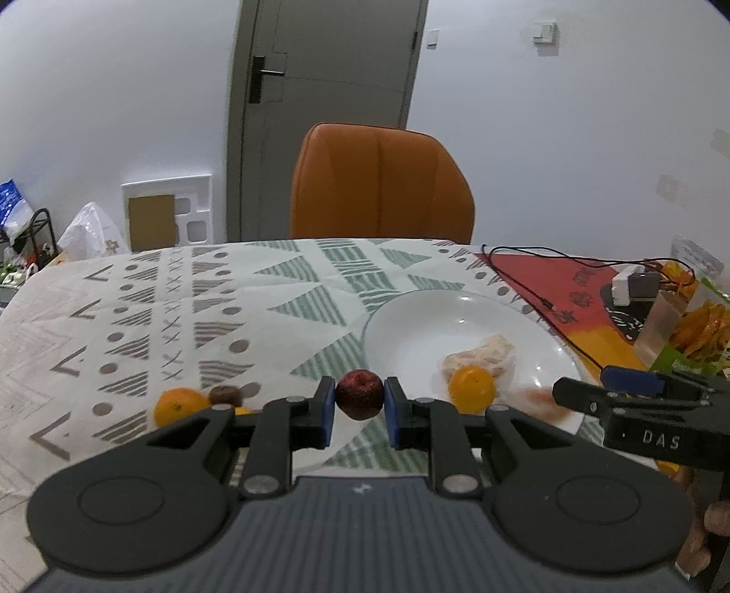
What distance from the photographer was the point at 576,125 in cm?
73.4

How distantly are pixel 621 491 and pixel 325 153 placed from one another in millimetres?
718

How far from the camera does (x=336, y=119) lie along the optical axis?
4.858 feet

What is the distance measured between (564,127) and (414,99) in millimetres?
955

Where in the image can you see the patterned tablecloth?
(182, 315)

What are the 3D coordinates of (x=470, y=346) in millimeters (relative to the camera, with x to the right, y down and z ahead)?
(110, 43, 330)

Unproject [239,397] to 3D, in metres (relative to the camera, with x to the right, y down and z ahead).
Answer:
(-0.089, 0.068, 0.231)

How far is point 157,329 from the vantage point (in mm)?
286

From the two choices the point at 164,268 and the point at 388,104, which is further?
the point at 388,104

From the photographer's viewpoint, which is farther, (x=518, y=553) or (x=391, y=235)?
(x=391, y=235)

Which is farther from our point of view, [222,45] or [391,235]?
[222,45]

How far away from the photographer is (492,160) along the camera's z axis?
1.10m

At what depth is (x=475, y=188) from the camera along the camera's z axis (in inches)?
48.02

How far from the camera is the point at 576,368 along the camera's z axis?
0.27 metres

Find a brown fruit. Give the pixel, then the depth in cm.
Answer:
(226, 394), 22.6 cm

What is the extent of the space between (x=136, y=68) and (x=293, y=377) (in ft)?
5.32

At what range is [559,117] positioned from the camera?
2.573 ft

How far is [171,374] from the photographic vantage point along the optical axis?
0.807 feet

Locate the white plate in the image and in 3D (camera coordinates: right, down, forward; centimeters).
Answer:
(411, 328), at (4.8, 2.3, 32.3)

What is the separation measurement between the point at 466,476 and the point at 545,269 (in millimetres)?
619
